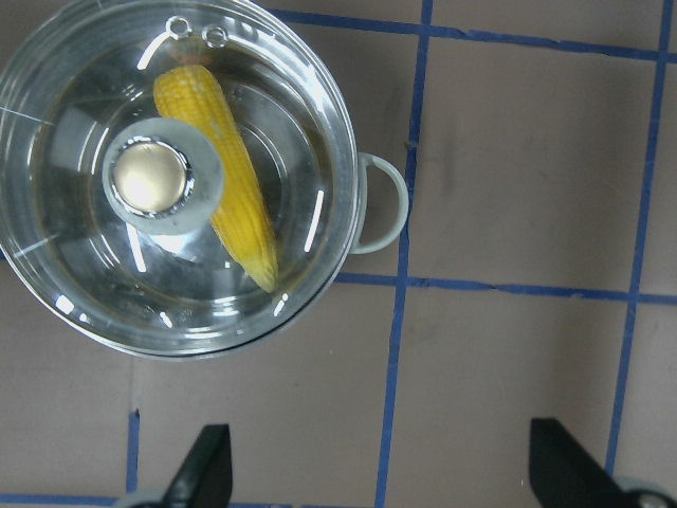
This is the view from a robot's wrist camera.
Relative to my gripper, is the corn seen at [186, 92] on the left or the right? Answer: Left.
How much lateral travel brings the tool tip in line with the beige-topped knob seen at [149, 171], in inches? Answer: Left by 4.6 in.
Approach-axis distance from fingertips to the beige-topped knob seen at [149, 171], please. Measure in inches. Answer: 4.5 in.
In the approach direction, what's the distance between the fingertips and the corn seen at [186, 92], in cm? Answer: 21.1 cm.
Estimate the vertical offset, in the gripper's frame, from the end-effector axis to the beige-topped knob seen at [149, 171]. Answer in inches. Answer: Up by 3.7 in.
